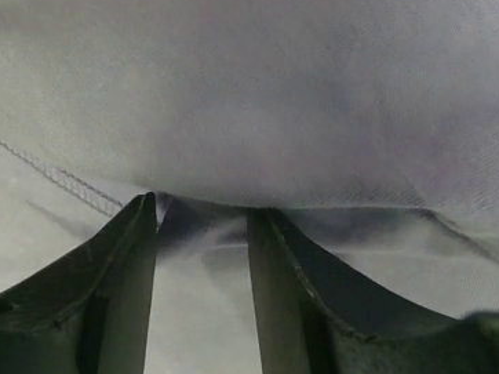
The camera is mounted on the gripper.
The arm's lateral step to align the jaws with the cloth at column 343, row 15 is 0.031 m right.
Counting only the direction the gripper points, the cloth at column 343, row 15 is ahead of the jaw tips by 0.015 m.
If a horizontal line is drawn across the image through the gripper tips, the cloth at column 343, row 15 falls above it.
